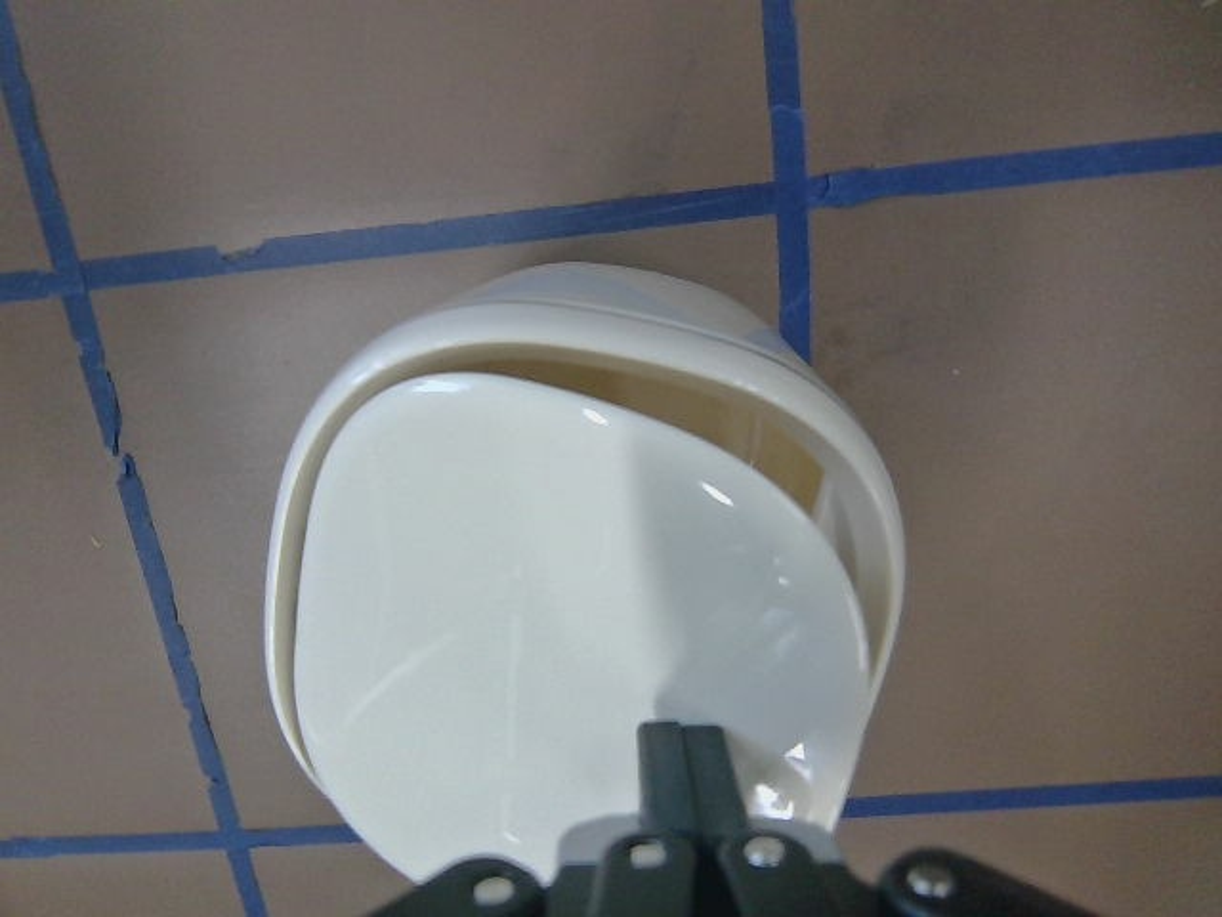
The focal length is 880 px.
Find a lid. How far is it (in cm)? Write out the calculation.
Position in the image: (541, 572)
Opposite edges: (296, 629), (858, 613)
Span in pixels = √((858 - 296)² + (629 - 613)²) = 562 px
Real span ≈ 11.1 cm
Distance = focal length · real span / span in pixels = 880 · 11.1 / 562 = 17.4 cm
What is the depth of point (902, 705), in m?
0.338
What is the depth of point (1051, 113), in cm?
26.7
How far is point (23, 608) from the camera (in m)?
0.344
